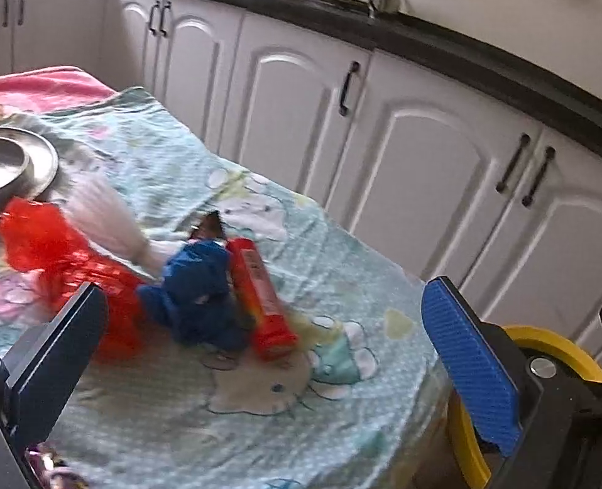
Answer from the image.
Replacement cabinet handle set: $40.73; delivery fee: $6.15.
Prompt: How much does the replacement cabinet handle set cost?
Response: $40.73

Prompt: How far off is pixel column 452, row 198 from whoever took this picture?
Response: 780 millimetres

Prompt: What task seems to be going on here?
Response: Picking up or sorting small items

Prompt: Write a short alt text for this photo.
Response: A robot gripper reaches over a cartoon-print cloth with small colourful items on it, in front of white kitchen cabinets.

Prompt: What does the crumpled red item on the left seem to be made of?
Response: It seems to be made of thin, shiny plastic, like a bag.

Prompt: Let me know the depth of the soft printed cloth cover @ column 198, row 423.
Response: 211 millimetres

